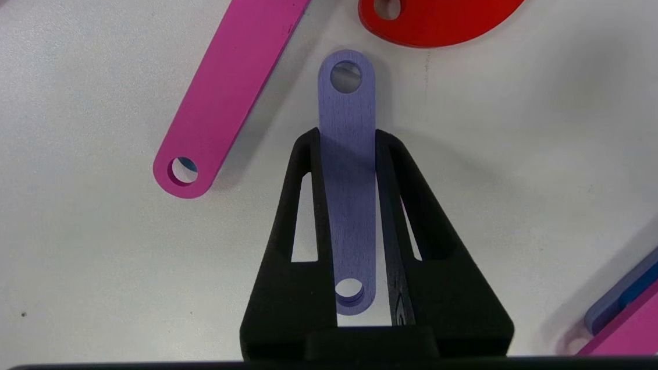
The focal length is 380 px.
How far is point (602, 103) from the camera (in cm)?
12.9
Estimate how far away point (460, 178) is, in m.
0.13
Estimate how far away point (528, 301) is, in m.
0.14
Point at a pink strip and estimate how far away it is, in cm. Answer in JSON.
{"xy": [244, 61], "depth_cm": 11.5}
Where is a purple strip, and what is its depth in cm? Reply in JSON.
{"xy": [347, 120], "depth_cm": 11.5}
